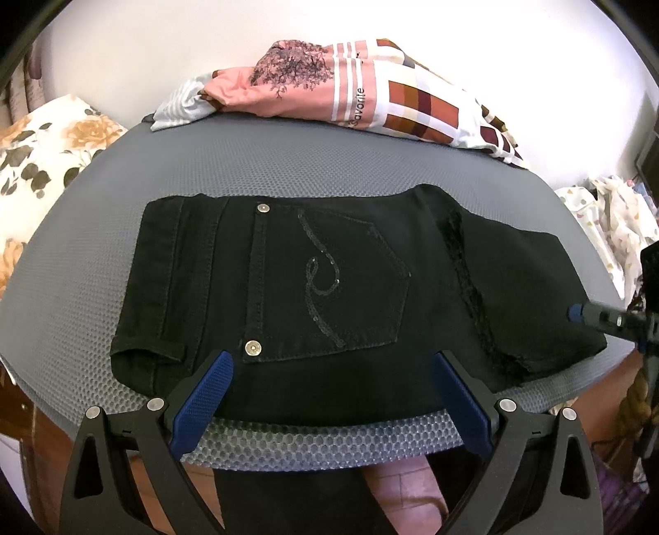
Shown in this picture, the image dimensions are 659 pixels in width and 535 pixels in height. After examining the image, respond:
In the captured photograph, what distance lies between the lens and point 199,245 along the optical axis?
165mm

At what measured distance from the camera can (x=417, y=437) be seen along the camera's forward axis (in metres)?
0.142

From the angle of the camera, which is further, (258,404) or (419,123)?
(419,123)

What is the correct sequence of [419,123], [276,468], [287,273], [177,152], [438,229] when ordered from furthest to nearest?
[419,123]
[177,152]
[438,229]
[287,273]
[276,468]

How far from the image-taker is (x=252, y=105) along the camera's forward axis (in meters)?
0.375

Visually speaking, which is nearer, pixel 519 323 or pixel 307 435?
pixel 307 435

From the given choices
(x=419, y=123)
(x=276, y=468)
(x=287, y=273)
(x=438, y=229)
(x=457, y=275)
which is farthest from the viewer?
(x=419, y=123)

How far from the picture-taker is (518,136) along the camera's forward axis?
55.2 centimetres

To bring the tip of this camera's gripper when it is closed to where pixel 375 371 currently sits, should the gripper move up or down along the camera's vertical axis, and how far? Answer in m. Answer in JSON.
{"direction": "down", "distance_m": 0.026}

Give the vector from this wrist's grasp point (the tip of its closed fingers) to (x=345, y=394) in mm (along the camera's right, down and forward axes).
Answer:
(9, 36, 12)

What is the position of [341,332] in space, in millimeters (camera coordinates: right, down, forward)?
(7, 36, 164)

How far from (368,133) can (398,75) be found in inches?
5.56

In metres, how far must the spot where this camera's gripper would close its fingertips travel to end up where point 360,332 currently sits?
0.042

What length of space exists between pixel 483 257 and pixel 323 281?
17.3cm

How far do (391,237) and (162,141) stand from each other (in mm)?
438

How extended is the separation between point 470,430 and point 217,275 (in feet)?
0.546

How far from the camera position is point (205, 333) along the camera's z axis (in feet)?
0.452

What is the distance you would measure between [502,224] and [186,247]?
0.336m

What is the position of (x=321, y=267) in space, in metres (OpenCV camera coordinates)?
(-0.007, -0.008, 0.187)

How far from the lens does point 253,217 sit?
0.625 feet

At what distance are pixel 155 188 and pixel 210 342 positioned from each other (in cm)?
25.0

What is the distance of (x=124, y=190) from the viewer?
24.9 centimetres

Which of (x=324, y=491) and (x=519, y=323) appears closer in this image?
(x=324, y=491)

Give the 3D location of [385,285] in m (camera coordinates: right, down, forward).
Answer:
(0.042, 0.005, 0.193)

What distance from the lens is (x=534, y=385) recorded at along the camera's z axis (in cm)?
16.9

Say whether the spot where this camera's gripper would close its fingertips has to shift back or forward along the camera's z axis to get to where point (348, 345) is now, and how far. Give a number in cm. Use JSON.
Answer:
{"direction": "forward", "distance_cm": 3.0}

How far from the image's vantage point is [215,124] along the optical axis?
1.272 ft
